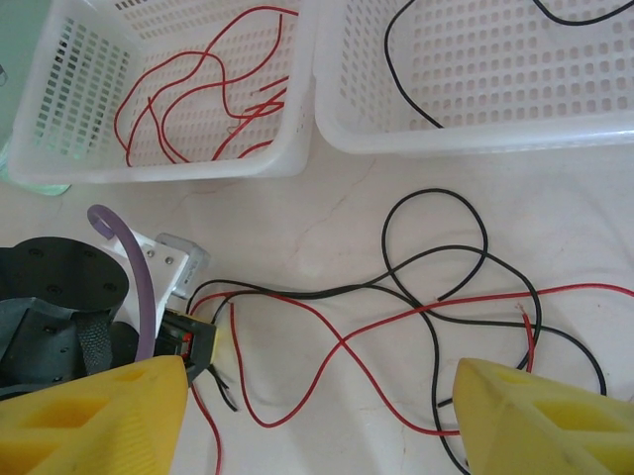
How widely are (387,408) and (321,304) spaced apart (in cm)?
10.1

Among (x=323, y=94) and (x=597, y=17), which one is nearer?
(x=323, y=94)

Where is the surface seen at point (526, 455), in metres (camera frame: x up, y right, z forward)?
(-0.036, 0.035, 0.064)

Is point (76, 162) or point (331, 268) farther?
point (76, 162)

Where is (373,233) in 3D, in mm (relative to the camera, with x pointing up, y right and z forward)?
(4, 52, 343)

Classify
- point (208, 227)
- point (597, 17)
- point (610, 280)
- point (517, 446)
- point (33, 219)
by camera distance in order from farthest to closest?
point (33, 219) → point (208, 227) → point (597, 17) → point (610, 280) → point (517, 446)

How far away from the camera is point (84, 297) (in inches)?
7.38

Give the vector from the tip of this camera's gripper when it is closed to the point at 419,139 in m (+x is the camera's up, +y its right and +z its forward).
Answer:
(0.094, 0.062, 0.143)

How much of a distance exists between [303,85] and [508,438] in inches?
10.26

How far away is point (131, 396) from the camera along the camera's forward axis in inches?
2.78

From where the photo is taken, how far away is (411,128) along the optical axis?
0.344m

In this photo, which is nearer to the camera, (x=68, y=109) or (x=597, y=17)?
(x=597, y=17)

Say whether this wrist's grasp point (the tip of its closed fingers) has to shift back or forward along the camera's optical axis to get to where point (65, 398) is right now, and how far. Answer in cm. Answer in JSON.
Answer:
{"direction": "back", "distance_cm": 2.2}

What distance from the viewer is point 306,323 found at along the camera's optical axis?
350 mm

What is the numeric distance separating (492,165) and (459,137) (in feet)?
0.351

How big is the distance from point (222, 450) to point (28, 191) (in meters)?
0.477

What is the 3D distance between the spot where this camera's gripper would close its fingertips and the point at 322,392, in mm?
256

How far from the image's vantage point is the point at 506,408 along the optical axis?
70 millimetres

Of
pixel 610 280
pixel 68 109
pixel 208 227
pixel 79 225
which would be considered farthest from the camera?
pixel 79 225

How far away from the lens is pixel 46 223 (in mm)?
533

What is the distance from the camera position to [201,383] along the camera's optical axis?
0.379 metres

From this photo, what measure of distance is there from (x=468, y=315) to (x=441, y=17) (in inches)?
10.64

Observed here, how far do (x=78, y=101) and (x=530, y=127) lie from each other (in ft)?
1.590

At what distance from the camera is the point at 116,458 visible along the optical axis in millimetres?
65

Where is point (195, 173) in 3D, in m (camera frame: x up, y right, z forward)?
(0.050, -0.093, 0.302)

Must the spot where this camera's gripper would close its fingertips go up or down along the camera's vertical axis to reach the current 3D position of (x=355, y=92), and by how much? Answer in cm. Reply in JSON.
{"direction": "up", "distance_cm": 14.4}

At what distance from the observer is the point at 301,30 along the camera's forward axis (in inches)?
11.52
